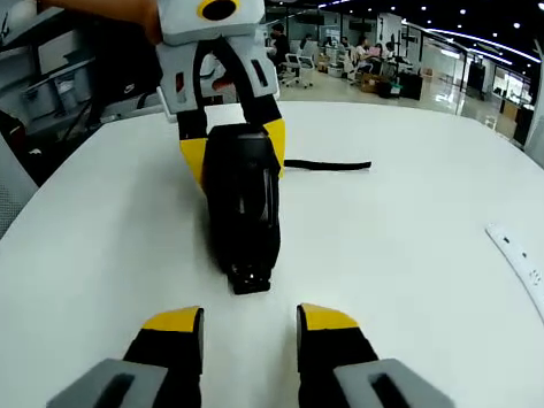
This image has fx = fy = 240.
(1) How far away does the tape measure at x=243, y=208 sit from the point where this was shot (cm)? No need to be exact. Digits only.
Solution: 14
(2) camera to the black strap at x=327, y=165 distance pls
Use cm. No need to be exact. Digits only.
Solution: 28
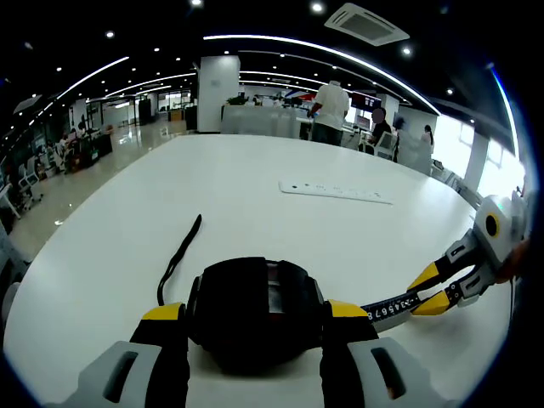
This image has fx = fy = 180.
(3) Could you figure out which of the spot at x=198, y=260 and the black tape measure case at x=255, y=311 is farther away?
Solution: spot at x=198, y=260
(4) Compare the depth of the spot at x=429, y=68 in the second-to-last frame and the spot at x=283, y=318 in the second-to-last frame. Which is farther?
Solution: spot at x=429, y=68 in the second-to-last frame
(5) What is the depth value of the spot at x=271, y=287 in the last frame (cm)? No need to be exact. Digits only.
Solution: 8
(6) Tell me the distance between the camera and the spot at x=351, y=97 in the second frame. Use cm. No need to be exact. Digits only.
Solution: 345
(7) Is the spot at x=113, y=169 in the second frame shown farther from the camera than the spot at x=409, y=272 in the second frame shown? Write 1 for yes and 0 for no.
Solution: 1
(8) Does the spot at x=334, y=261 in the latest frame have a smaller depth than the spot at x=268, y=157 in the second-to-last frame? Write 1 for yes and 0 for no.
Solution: 0
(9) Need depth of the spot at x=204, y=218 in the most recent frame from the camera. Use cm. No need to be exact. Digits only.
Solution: 26
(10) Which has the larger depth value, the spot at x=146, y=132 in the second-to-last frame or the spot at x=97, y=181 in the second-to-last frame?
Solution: spot at x=146, y=132 in the second-to-last frame
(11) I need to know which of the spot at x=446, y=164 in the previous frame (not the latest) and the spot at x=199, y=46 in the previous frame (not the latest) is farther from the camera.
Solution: spot at x=446, y=164 in the previous frame (not the latest)
